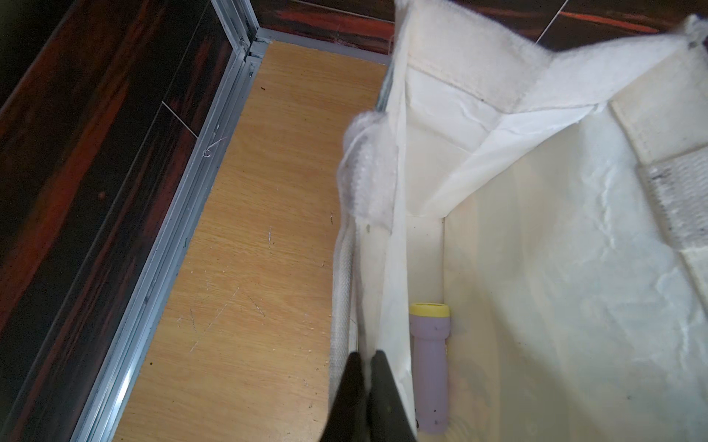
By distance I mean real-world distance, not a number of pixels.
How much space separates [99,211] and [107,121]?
3.75 inches

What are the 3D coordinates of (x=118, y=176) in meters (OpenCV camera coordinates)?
(-0.289, -0.051, 0.295)

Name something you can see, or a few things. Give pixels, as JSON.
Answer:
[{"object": "lilac flashlight", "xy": [429, 363]}]

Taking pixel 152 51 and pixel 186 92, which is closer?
pixel 152 51

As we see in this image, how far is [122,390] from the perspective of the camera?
31.0cm

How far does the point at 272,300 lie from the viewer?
0.308 meters

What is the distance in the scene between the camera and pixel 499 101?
124 mm

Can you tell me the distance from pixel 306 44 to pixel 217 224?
0.310 metres

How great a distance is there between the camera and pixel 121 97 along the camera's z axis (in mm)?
280

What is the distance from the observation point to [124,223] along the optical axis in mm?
315

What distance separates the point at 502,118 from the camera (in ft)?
0.434

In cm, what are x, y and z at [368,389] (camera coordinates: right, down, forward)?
(0.2, 4.6, 7.2)

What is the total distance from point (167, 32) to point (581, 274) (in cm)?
48.5

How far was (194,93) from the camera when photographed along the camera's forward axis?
1.242 feet

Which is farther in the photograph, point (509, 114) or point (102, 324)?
point (102, 324)

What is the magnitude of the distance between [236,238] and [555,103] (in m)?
0.339

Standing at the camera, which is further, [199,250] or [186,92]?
[186,92]

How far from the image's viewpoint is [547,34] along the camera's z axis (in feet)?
1.084
